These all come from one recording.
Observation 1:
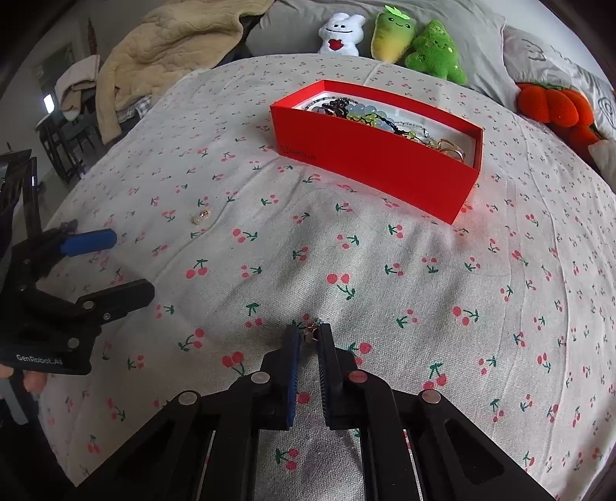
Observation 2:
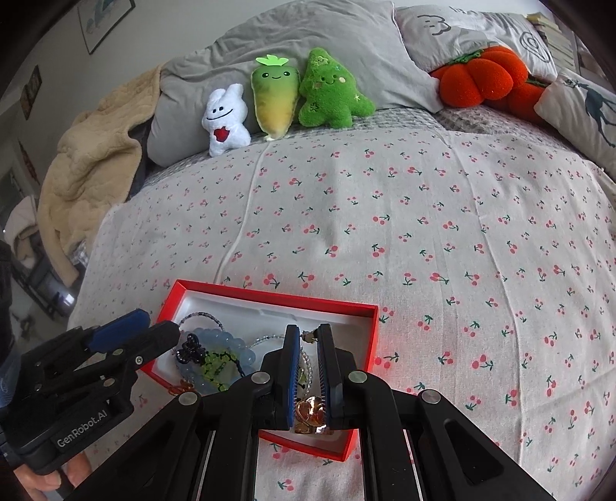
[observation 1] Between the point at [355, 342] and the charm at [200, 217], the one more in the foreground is the point at [355, 342].
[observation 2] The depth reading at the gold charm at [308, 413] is twelve centimetres.
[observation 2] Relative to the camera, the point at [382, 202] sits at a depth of twenty-five centimetres.
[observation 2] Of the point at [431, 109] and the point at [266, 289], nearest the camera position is the point at [266, 289].
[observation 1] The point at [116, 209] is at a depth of eighteen centimetres.
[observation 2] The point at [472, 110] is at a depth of thirty-nine centimetres.
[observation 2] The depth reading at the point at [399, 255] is twenty-two centimetres.
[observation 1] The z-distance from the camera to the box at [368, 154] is sixteen centimetres.
